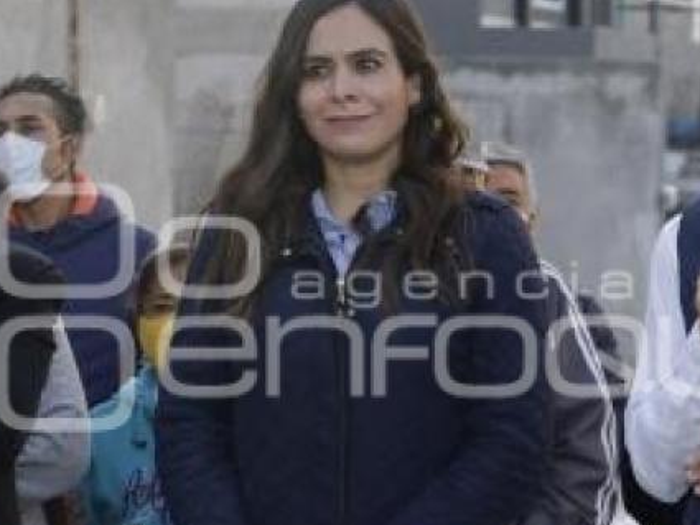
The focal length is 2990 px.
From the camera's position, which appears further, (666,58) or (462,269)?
(666,58)

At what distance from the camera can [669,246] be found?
536cm

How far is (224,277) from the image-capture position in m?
5.38

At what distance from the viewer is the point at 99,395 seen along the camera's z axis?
7.96 m

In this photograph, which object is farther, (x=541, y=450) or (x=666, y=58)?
(x=666, y=58)

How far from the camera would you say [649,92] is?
69.9ft

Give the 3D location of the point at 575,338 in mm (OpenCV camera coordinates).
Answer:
(485, 163, 6427)

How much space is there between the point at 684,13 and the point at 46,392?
2201 centimetres

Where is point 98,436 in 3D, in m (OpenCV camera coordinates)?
(-0.57, 0.40, 6.79)

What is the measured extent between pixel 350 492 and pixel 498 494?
0.86ft

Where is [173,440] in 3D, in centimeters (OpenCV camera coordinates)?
(-32, 32, 534)

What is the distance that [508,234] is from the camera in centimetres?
542

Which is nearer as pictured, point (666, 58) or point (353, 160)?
point (353, 160)

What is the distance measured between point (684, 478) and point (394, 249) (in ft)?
2.15

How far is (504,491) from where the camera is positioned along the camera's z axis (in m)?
5.23

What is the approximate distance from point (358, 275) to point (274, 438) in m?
0.33

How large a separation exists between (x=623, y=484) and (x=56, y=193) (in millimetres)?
2596

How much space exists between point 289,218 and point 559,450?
3.84 ft

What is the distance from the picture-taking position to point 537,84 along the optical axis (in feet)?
70.0

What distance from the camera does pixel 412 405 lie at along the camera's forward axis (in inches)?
206

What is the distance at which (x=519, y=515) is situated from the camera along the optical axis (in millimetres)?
5605
